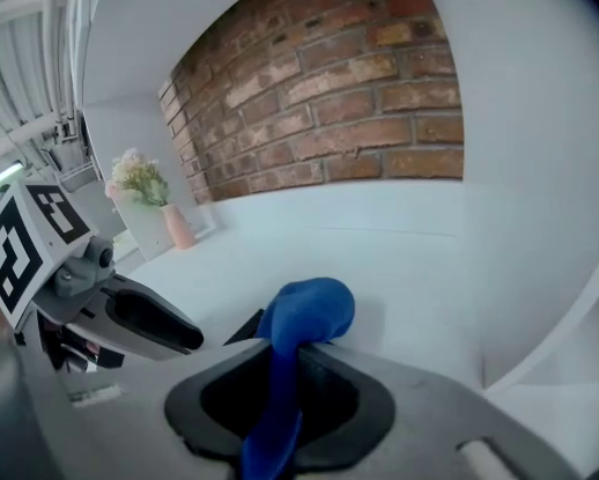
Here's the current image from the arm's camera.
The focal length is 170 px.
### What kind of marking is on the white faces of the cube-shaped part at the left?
They have black-and-white square marker patterns, like the tags used for camera tracking.

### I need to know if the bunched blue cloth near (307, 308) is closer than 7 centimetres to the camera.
No

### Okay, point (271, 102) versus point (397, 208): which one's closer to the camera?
point (397, 208)

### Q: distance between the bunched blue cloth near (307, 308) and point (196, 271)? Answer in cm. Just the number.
28.1

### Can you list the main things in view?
There is a blue cloth-like item, robot gripper parts, a vase of flowers, a white surface and a brick wall.

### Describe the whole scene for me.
A gripper is holding a soft blue item over a plain white surface. Behind it is a brick wall framed by white panels, with a pinkish vase of pale flowers to the left. Another gripper-like device with black-and-white markers reaches in from the left side.

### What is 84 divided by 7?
84 divided by 7 is 12.

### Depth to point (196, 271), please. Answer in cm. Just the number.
30.2

